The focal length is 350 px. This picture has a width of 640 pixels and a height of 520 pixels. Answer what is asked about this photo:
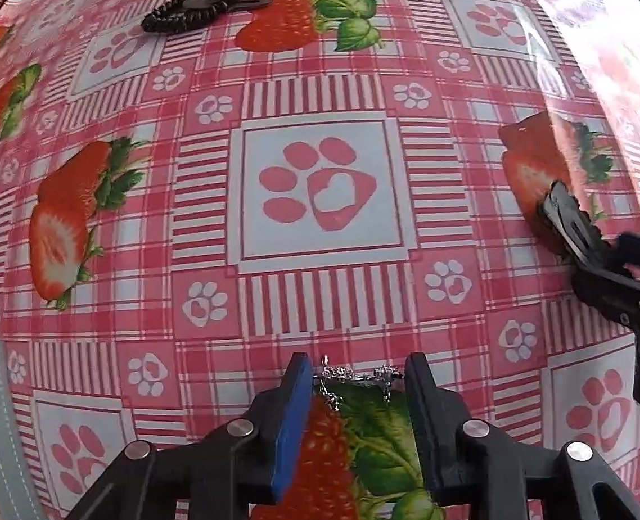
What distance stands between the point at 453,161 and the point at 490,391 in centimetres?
10.3

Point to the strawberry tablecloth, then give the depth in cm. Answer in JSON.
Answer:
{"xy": [321, 193], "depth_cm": 14.3}

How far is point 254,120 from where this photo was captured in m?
0.153

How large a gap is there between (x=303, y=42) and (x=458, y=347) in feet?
0.567

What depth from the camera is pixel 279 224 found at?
14.1 cm

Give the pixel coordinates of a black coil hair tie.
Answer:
(192, 7)

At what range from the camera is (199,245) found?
0.140 m

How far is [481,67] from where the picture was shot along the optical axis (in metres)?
0.160

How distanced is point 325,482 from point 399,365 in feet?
0.185

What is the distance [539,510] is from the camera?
10.8cm

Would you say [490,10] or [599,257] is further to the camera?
[490,10]

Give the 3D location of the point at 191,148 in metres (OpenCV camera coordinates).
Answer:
(-0.061, -0.052, 0.150)

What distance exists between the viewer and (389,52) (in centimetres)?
16.2

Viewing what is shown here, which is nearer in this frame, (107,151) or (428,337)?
(428,337)

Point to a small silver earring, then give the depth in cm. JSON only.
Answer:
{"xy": [355, 378], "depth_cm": 12.6}

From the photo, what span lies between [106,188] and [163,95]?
0.190ft

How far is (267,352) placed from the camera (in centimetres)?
12.9

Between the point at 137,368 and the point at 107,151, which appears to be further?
the point at 107,151

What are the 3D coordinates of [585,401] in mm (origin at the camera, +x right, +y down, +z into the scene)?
(123, 66, 117)

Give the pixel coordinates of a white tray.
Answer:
(0,429)

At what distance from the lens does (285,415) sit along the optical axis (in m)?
0.082
